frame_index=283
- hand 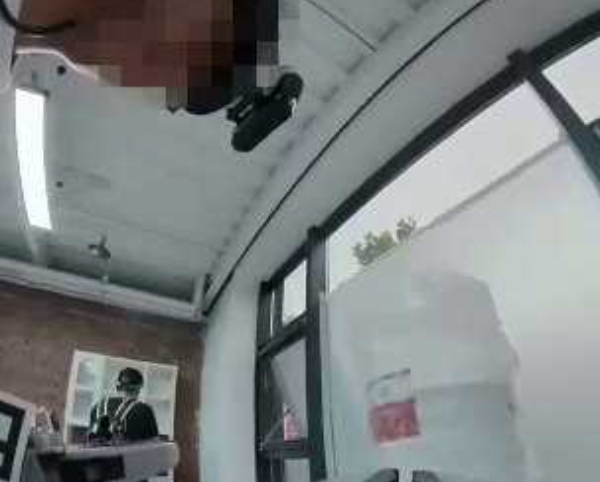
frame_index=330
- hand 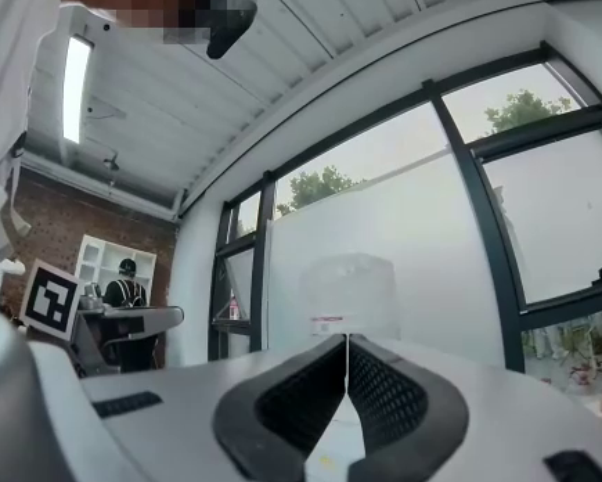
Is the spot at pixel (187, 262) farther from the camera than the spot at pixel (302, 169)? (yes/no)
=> yes
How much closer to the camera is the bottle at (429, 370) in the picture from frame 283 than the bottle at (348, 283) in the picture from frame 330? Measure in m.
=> 0.140
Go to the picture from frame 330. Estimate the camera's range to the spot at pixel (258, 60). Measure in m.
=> 1.287
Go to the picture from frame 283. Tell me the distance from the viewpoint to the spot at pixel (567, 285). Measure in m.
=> 0.645
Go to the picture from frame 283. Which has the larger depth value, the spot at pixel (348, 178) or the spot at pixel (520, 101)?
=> spot at pixel (348, 178)
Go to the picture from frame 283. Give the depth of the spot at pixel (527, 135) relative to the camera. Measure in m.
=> 0.997
